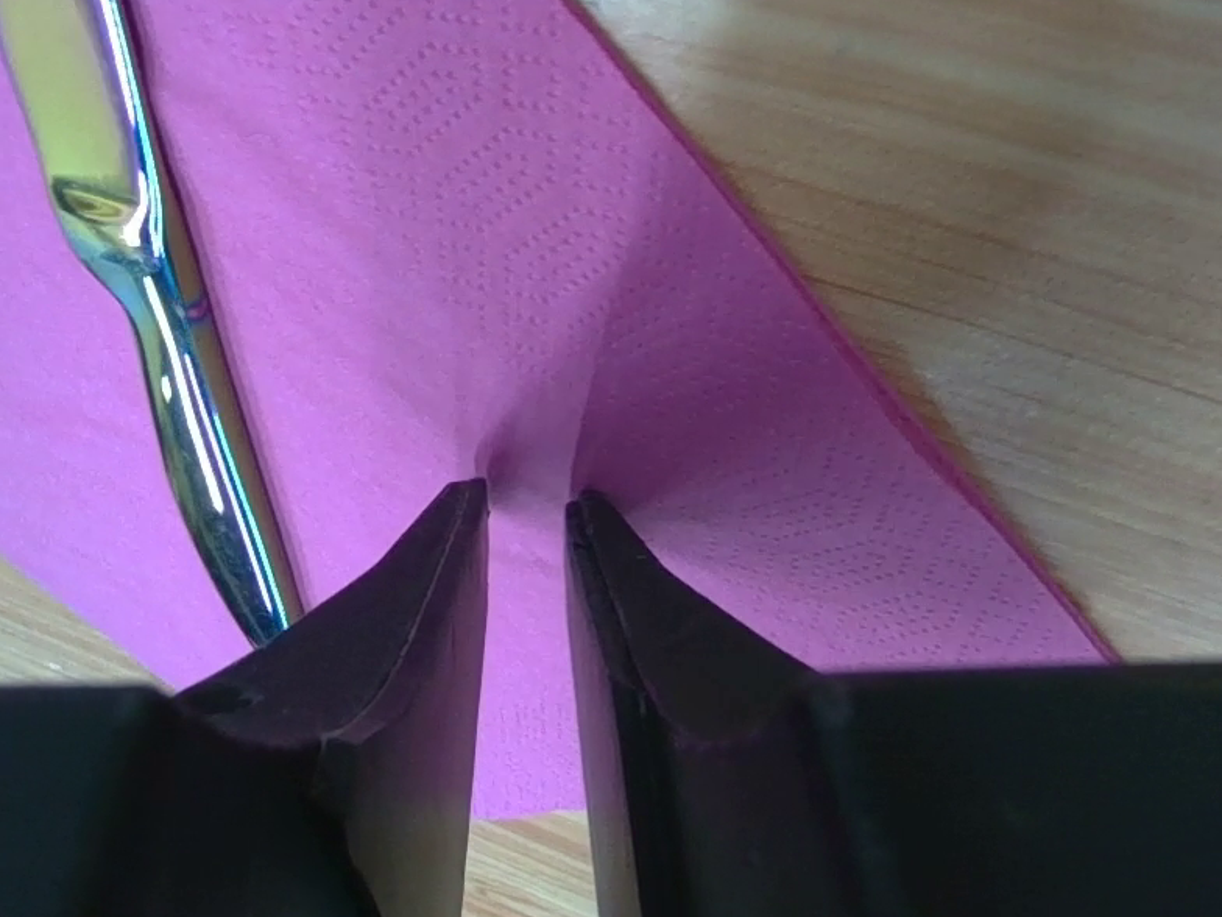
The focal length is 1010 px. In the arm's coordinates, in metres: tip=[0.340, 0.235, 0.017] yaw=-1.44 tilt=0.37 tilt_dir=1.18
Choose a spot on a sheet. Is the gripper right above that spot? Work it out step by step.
Sheet: pixel (522, 445)
Where the gripper would land: (536, 492)
Gap right in the image: about -0.002 m
Gap up in the image: about 0.010 m
Image right, in the arm's axes = (cos(yaw), sin(yaw)) = (cos(-1.44), sin(-1.44)) = (0.130, -0.991)
Image up, in the arm's axes = (-sin(yaw), cos(yaw)) = (0.991, 0.130)
Move = gap right * image right + gap up * image up = -0.002 * (0.130, -0.991) + 0.010 * (0.991, 0.130) = (0.010, 0.003) m
Target = tip + move = (0.340, 0.235) + (0.010, 0.003) = (0.350, 0.238) m
Distance to move = sqrt(0.010^2 + 0.003^2) = 0.010 m
Lined up (within 0.02 m)? 0.010 < 0.02, so yes
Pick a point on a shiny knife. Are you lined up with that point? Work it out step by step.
Shiny knife: pixel (127, 228)
Where the gripper would land: (536, 492)
Gap right in the image: about -0.056 m
Gap up in the image: about 0.040 m
Image right, in the arm's axes = (cos(yaw), sin(yaw)) = (cos(-1.44), sin(-1.44)) = (0.130, -0.991)
Image up, in the arm's axes = (-sin(yaw), cos(yaw)) = (0.991, 0.130)
Move = gap right * image right + gap up * image up = -0.056 * (0.130, -0.991) + 0.040 * (0.991, 0.130) = (0.032, 0.061) m
Target = tip + move = (0.340, 0.235) + (0.032, 0.061) = (0.372, 0.296) m
Distance to move = sqrt(0.032^2 + 0.061^2) = 0.069 m
Lined up (within 0.02 m)? 0.069 >= 0.02, so no
